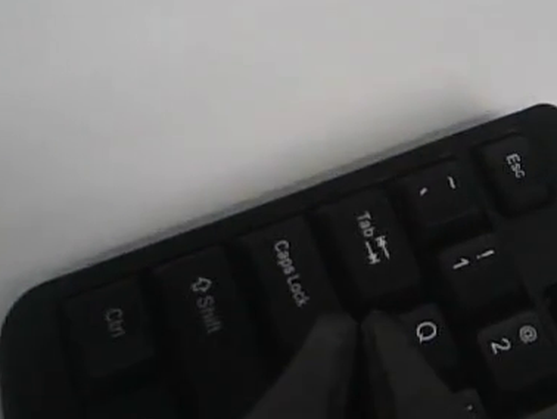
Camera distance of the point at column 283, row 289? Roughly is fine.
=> 6 in.
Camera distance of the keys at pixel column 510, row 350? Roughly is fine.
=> 6 in.
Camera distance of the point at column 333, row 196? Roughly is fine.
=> 7 in.
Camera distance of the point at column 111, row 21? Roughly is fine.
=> 8 in.
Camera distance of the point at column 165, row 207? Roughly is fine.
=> 7 in.
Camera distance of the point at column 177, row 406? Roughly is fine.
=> 6 in.
